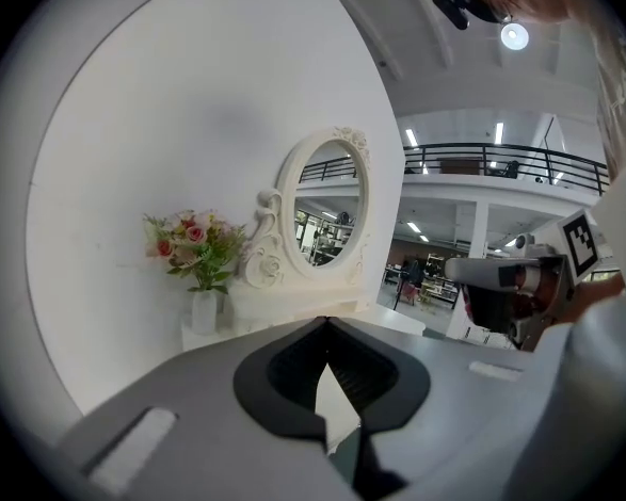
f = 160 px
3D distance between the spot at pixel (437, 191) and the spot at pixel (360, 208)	2726 mm
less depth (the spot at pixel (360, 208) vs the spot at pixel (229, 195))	the spot at pixel (229, 195)
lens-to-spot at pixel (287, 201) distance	493 mm
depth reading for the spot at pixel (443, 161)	2488 mm
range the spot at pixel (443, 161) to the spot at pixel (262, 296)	4018 mm
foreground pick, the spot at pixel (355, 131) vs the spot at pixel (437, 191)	the spot at pixel (355, 131)
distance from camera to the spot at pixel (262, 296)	491 mm
